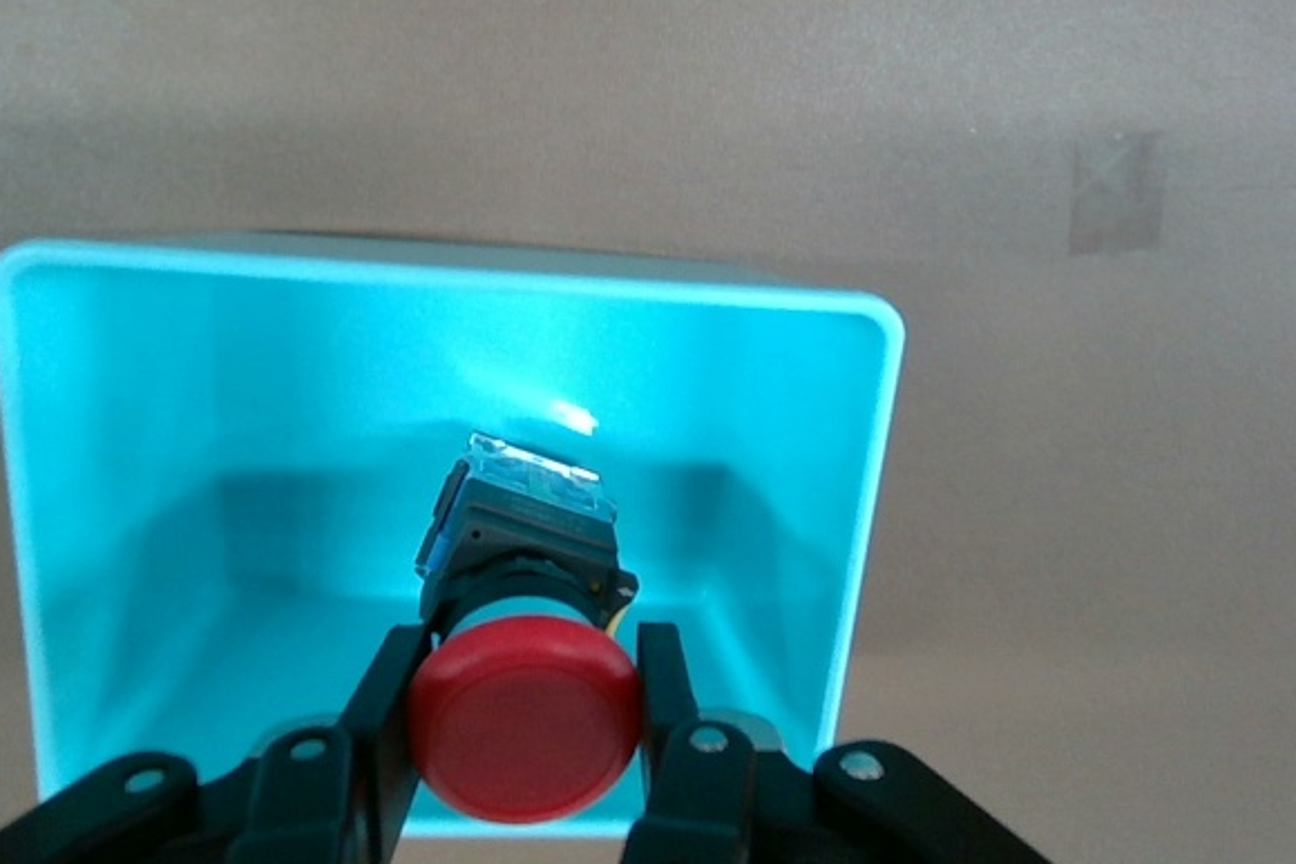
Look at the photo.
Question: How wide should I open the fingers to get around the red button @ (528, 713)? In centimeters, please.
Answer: 3.5

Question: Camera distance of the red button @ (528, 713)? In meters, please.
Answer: 0.128

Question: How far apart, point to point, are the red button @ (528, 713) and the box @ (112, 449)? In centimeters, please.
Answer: 9.1

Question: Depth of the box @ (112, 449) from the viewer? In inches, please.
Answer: 6.2

